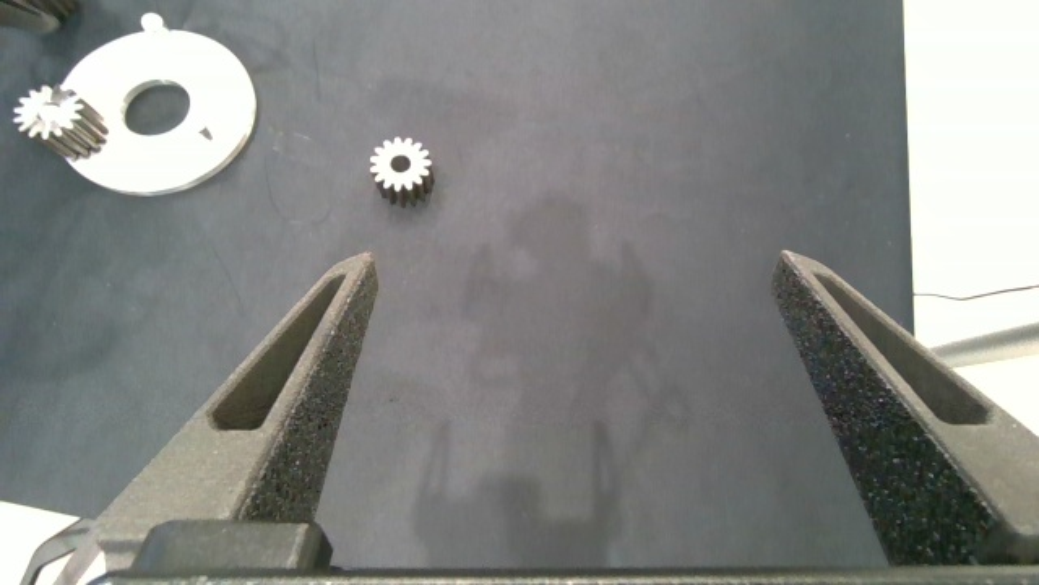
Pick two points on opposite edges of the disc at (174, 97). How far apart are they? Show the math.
Actual size ≈ 13.9 cm
Edges: (74, 169), (235, 55)
Size in the image = sqrt((235 - 74)^2 + (169 - 55)^2) = 197 px
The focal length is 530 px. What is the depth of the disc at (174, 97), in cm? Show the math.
Depth = focal length * actual size / size in the image = 530 * 13.9 / 197 = 37.4 cm
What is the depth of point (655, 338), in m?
0.374
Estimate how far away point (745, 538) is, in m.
0.340
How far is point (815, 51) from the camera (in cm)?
45.4
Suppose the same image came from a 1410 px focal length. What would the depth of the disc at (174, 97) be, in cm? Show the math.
Depth = focal length * actual size / size in the image = 1410 * 13.9 / 197 = 99.5 cm
